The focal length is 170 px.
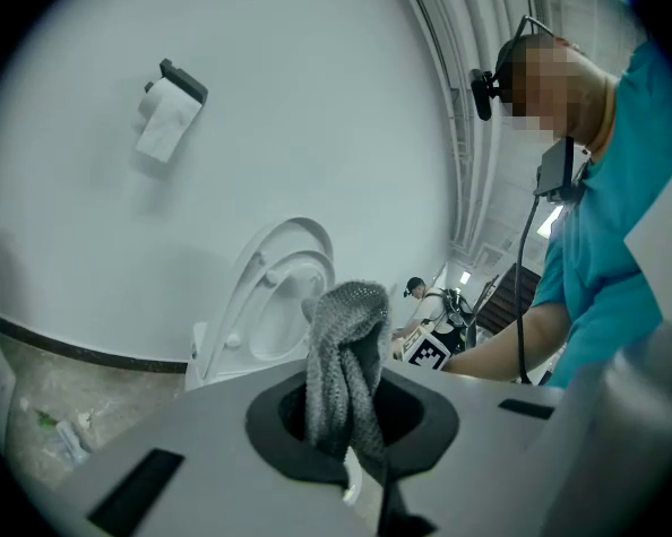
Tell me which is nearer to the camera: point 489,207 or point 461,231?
point 489,207

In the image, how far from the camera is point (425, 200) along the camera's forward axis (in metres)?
1.525

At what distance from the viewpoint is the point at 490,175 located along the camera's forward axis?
4.136 feet

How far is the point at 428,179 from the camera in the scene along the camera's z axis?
1373 millimetres

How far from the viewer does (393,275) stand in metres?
1.818

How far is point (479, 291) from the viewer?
13.555 feet

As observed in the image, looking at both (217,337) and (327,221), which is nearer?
(217,337)

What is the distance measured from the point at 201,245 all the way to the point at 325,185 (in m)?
0.582

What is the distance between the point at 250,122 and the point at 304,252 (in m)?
0.495

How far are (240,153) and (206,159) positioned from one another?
0.115 metres

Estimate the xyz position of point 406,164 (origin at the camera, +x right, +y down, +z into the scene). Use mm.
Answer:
(512, -767, 1081)

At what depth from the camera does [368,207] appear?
1037mm

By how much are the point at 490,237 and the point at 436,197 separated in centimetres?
173.5

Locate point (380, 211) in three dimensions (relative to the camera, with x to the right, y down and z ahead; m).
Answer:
(0.311, -0.399, 1.140)

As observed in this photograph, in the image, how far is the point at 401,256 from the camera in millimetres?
1716

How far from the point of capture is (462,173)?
1.633m

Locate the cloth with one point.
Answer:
[346,355]

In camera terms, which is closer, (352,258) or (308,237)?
(308,237)
